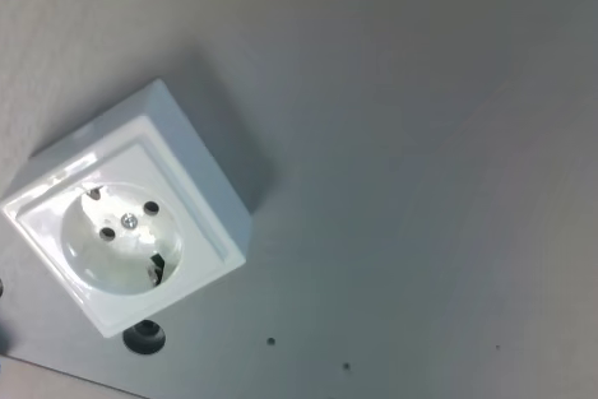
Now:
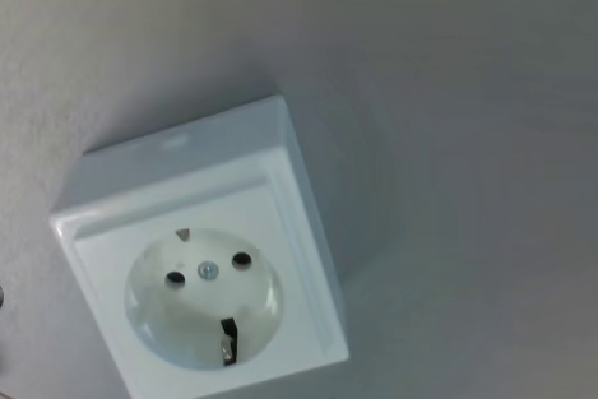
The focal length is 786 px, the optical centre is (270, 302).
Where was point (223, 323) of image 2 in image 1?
[152, 258]
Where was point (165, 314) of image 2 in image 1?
[104, 260]
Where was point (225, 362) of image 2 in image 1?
[153, 285]
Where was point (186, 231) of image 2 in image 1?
[95, 192]
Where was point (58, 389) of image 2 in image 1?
[62, 348]
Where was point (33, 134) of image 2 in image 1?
out of view
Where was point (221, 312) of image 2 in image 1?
[149, 251]
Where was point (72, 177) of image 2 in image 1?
[17, 176]
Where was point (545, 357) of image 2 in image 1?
[432, 236]
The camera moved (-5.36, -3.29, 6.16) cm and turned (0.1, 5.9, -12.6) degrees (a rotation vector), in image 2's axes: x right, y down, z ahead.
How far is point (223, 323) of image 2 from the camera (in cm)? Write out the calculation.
Match in image 1: (152, 258)
Lens distortion: small
Without the rotation = (152, 258) rotated by (-0.1, -5.9, 12.6) degrees = (81, 224)
Disparity in x = 81 - 223 = -142 px
Pixels from centre = 81 - 270 = -189 px
Depth = (focal length * move right - pixels from centre * move ahead) / disparity = (786 * (-5.36) - (-189) * 6.16) / (-142) = (-4212.96 - (-1164.24)) / (-142) = -3048.72 / (-142) = 21.5 cm
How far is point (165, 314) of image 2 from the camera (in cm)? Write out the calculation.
Match in image 1: (104, 260)
Lens distortion: small
Without the rotation = (104, 260) rotated by (-0.1, -5.9, 12.6) degrees = (31, 215)
Disparity in x = 31 - 165 = -134 px
Pixels from centre = 31 - 270 = -239 px
Depth = (focal length * move right - pixels from centre * move ahead) / disparity = (786 * (-5.36) - (-239) * 6.16) / (-134) = (-4212.96 - (-1472.24)) / (-134) = -2740.72 / (-134) = 20.5 cm
